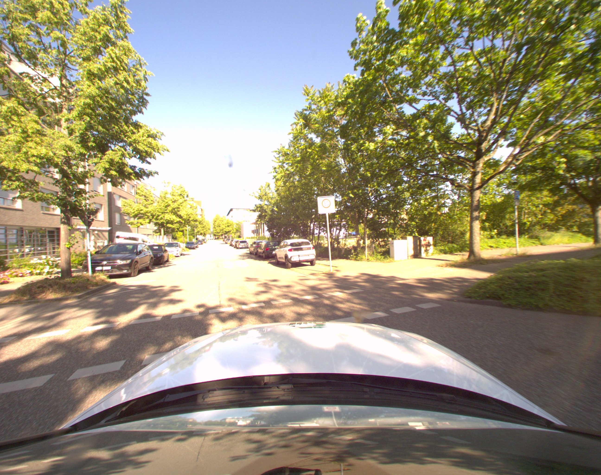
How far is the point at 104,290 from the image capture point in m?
7.62

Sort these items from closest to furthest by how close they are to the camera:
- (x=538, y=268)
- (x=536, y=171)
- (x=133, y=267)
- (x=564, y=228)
(x=538, y=268)
(x=133, y=267)
(x=536, y=171)
(x=564, y=228)

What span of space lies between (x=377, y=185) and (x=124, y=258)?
42.8 ft

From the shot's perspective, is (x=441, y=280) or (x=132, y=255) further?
(x=132, y=255)

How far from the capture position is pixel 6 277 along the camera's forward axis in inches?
347

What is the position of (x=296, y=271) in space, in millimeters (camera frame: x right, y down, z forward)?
(-401, 1620, 10568)

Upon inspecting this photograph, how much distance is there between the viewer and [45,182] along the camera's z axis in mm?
7071

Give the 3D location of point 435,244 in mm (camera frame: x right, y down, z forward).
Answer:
(7295, 443, 12534)

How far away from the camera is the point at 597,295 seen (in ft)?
13.9

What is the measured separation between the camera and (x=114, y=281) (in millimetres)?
8539

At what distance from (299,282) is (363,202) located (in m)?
6.26

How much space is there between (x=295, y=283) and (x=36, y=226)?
20.5m

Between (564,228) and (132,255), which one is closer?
(132,255)

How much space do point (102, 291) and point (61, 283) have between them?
101 centimetres

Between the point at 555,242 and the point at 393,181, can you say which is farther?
the point at 555,242

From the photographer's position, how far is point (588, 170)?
1403 centimetres

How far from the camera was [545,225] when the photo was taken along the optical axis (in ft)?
65.1

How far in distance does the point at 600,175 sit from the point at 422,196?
8.66m

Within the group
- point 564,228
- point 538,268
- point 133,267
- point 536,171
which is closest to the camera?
point 538,268

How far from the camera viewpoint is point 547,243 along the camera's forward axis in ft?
51.4

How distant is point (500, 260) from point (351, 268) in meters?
5.84

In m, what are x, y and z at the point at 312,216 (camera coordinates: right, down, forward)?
(0.67, -1.72, 20.11)

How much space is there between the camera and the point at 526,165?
1360 cm
